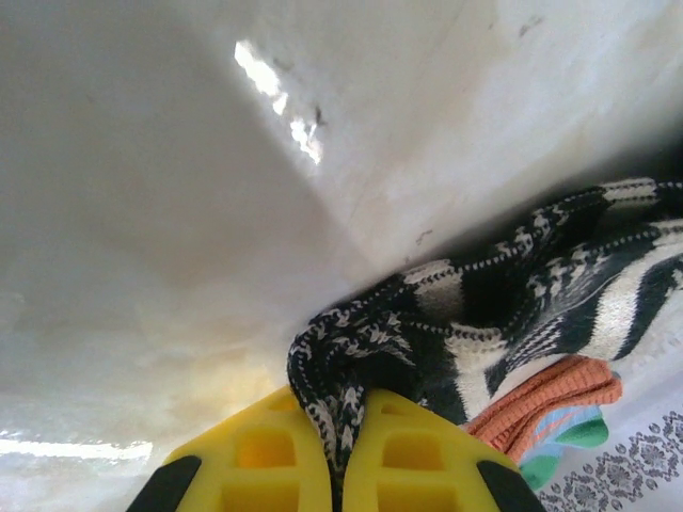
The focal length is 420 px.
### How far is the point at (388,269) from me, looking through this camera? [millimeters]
approximately 82 millimeters

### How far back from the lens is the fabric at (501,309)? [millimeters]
approximately 93 millimeters

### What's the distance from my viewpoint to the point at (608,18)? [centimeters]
approximately 6.0 centimeters

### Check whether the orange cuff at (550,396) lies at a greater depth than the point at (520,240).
yes

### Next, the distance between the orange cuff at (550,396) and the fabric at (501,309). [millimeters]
approximately 143 millimeters

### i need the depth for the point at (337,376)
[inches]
approximately 3.2 inches

